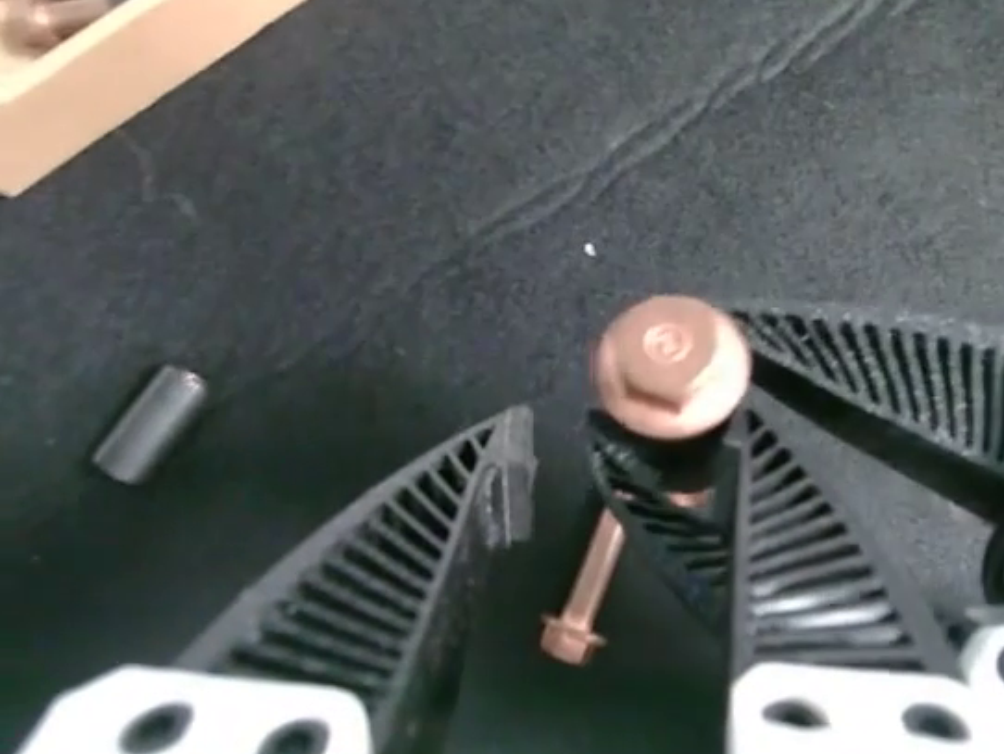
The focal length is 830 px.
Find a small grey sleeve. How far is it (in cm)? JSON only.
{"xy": [150, 423], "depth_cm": 25.3}
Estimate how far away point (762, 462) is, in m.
0.111
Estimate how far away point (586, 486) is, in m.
0.266
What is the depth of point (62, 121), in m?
0.264
